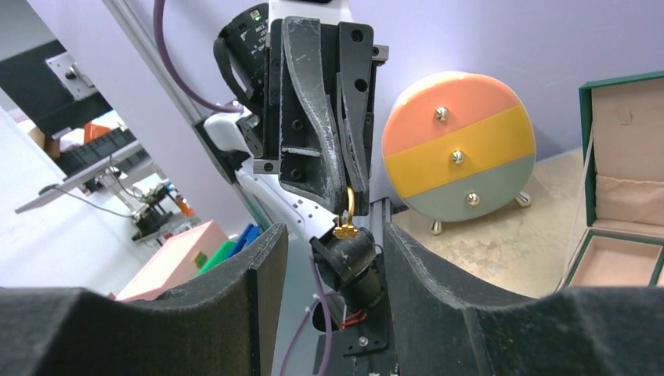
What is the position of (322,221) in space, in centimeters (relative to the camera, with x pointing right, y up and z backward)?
(-2.4, -4.0, -50.1)

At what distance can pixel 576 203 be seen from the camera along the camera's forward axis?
1.736 feet

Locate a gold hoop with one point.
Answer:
[349, 205]

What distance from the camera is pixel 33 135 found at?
2629 mm

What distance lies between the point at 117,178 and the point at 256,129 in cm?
111.1

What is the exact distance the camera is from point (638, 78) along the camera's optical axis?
32.8 centimetres

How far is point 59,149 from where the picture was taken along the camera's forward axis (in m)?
2.781

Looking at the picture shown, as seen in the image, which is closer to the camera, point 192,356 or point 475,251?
point 192,356

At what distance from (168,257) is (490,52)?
0.811 m

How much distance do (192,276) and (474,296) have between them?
2.583ft

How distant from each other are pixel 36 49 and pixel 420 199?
1.106 meters

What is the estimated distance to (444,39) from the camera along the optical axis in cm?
62.2

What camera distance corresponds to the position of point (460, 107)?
0.512 metres

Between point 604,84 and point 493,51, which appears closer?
point 604,84

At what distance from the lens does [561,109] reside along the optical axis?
0.657m

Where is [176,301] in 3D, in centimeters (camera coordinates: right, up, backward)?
(-3.0, -2.0, -6.4)

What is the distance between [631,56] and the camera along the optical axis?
0.600 metres

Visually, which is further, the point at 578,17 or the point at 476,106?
the point at 578,17
